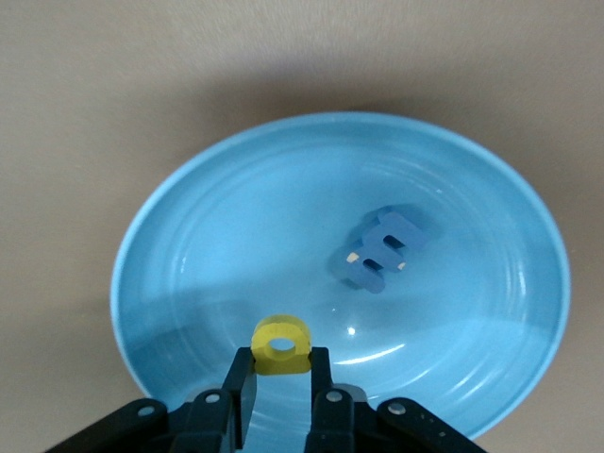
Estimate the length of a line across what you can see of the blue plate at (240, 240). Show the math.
Physical span ≈ 17.9 cm
Opposite edges: (121, 246), (569, 289)
Span in pixels = √((569 - 121)² + (289 - 246)²) = 450 px
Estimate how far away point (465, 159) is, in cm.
13.3
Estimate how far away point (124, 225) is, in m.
0.169
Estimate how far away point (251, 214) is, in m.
0.159
